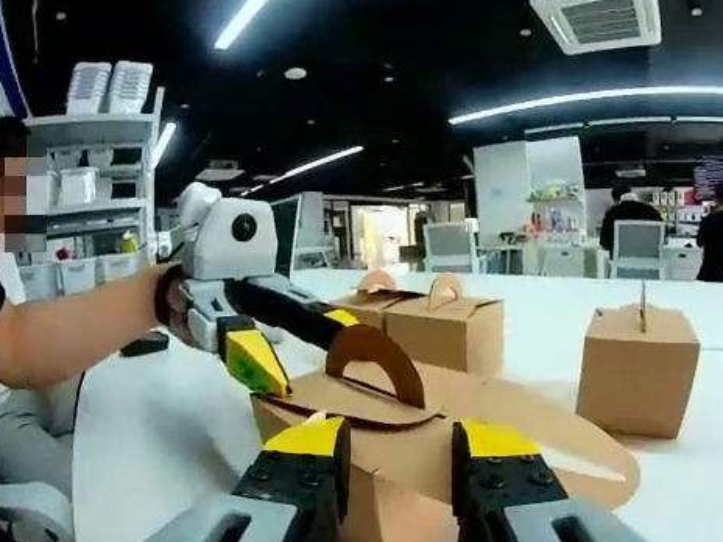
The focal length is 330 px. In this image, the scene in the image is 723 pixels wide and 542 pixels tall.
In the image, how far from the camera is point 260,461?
76 mm

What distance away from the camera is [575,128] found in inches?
148.81

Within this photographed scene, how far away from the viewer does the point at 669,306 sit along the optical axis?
44.3 cm

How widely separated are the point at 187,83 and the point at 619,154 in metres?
6.264

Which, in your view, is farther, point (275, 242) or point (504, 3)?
point (504, 3)

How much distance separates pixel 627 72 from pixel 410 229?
391.5 cm

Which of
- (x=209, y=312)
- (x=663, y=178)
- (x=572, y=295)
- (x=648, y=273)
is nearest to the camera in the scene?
(x=209, y=312)

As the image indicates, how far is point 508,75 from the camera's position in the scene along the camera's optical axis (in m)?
2.696

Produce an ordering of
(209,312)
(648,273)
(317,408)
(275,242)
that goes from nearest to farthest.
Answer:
1. (317,408)
2. (209,312)
3. (275,242)
4. (648,273)

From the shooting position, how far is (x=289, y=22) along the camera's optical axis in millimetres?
2057

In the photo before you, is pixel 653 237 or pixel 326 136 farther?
pixel 326 136

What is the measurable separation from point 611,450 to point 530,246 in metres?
3.484

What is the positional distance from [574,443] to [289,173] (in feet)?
18.376

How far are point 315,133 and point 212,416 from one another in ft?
15.406

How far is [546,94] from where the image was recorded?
2.911 meters

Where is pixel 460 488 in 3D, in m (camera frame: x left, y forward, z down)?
(-0.026, 0.076, 0.062)

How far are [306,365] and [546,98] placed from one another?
3.966 m

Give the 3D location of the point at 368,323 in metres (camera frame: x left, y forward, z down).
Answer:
(-0.007, 0.361, 0.058)

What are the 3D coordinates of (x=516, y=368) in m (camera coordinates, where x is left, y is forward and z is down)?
(-0.179, 0.342, 0.116)

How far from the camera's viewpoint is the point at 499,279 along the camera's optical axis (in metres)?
0.984

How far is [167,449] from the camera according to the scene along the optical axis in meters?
0.219

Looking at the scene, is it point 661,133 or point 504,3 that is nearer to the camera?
point 504,3

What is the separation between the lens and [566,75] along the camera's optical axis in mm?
2440
